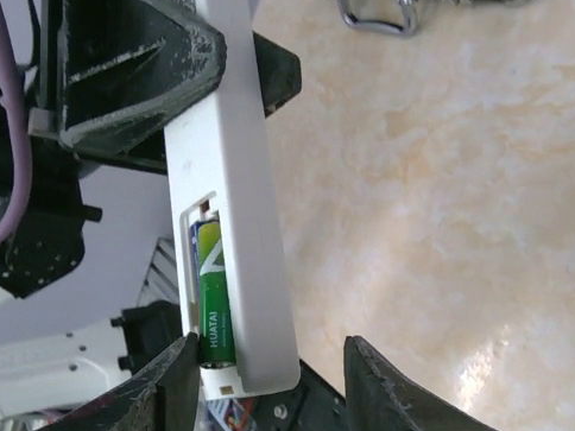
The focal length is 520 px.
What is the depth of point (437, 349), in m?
0.40
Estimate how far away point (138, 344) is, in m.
0.47
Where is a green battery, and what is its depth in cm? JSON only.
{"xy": [213, 283], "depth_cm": 15.4}
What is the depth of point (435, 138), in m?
0.43
